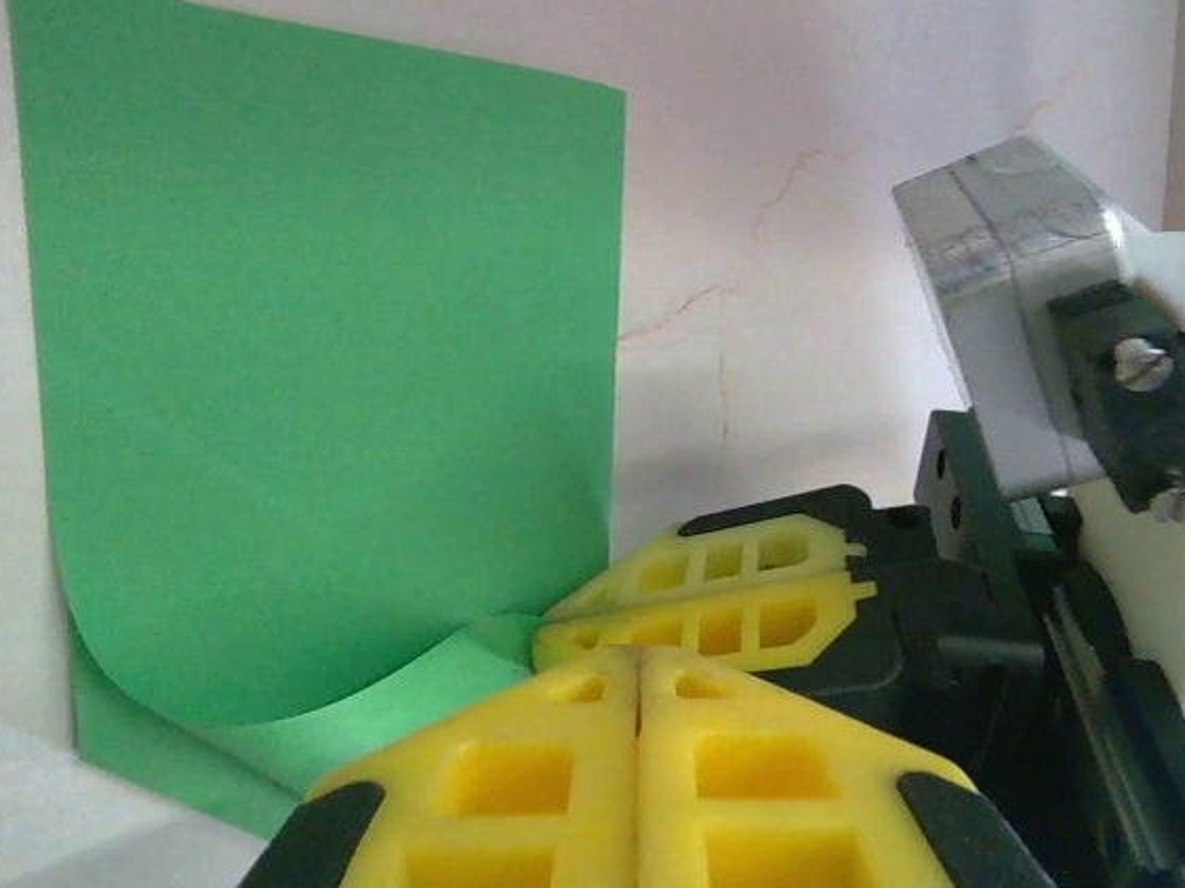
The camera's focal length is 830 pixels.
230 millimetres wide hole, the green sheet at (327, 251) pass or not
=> Yes.
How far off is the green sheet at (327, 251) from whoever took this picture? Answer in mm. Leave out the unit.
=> 129
